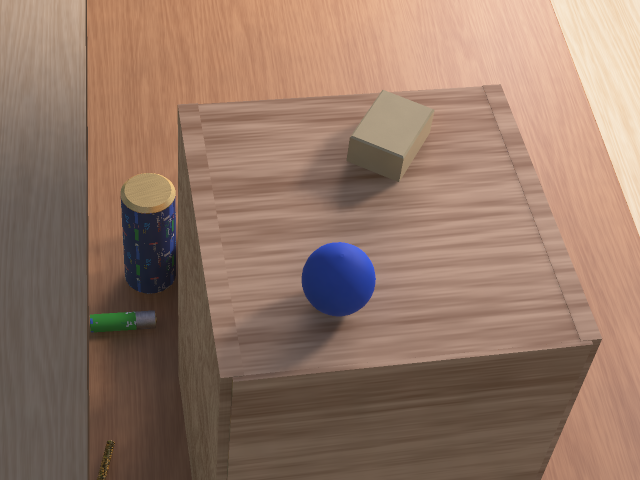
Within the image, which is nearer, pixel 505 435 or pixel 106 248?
pixel 505 435

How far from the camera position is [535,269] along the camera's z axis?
2.875 ft

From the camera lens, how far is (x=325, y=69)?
154.0 centimetres

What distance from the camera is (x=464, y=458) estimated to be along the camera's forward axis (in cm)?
92.7

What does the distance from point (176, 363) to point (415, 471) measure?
379 millimetres

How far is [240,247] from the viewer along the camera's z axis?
86.7cm

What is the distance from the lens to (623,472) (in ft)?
3.94

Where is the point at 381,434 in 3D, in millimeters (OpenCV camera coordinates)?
(43, 137, 878)

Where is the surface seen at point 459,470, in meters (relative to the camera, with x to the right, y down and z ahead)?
(0.105, 0.174, 0.940)

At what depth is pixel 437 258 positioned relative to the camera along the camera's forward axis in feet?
2.87

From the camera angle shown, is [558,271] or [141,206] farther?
[141,206]

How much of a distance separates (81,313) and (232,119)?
1.14 meters

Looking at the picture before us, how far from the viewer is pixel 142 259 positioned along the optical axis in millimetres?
1243

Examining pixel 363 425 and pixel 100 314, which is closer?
pixel 363 425

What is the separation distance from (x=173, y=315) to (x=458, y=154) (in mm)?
442

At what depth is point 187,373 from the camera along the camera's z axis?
109.7 centimetres

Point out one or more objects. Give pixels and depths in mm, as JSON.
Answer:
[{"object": "battery", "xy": [122, 321], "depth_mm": 1245}, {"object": "bolt", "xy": [106, 460], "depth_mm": 1148}]

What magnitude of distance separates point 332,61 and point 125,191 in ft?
1.45
